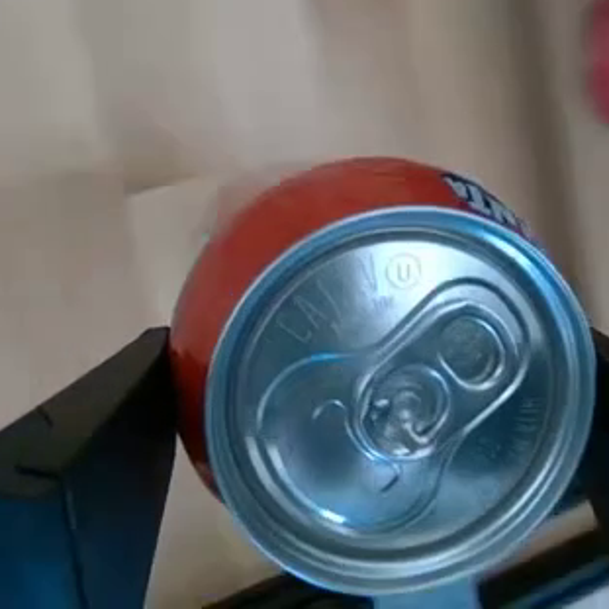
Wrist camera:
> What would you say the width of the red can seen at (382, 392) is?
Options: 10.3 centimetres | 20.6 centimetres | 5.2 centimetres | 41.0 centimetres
5.2 centimetres
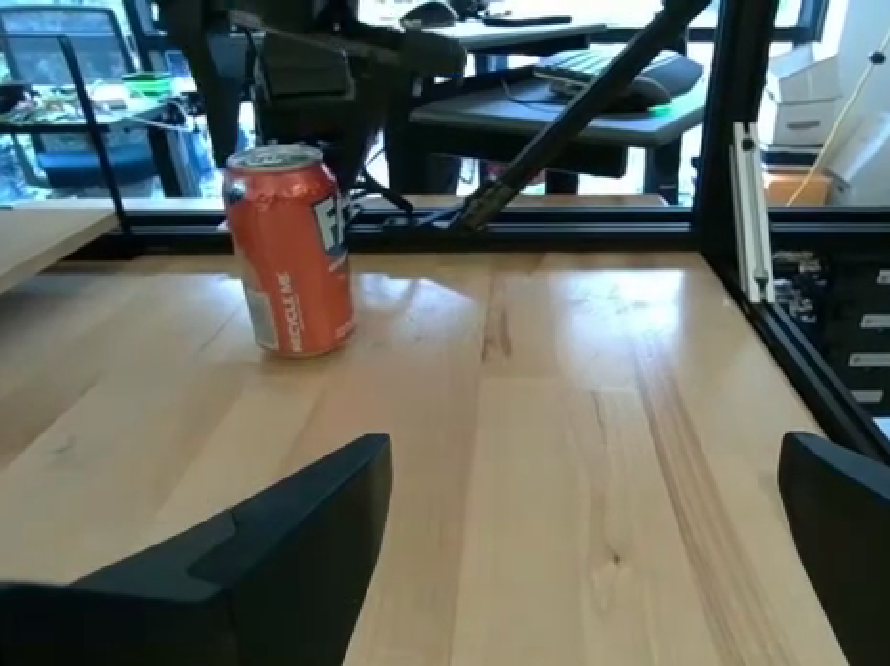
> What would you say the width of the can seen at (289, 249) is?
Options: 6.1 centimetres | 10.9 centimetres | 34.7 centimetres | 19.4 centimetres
6.1 centimetres
